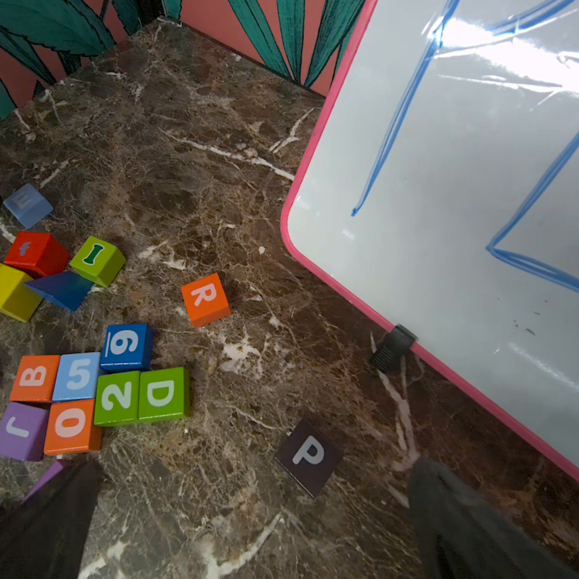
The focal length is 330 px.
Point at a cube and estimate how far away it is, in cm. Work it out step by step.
Location: (97, 262)
Edge pixels: (80, 249), (116, 273)
Span in pixels = √((116 - 80)² + (273 - 249)²) = 43 px
True span ≈ 3.4 cm
Distance from the camera = focal length · true span / span in pixels = 330 · 3.4 / 43 = 26.1 cm
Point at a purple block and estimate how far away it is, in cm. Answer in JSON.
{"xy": [22, 427], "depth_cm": 21.2}
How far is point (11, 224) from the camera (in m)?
0.311
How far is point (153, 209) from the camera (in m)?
0.302
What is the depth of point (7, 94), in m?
0.437
